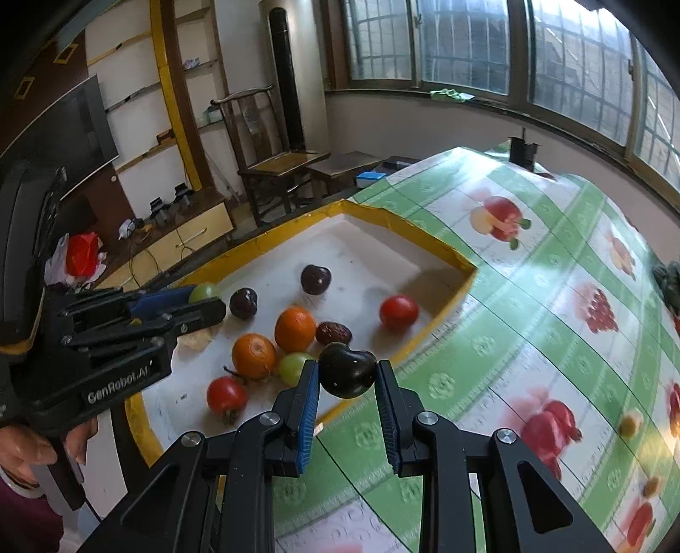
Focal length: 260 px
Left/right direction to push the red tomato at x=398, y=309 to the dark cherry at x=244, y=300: left.
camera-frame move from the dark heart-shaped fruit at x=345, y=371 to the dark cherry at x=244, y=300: 3.6 inches left, 1.2 inches up and 4.7 inches forward
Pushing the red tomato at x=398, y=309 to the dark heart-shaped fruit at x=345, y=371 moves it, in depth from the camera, closer
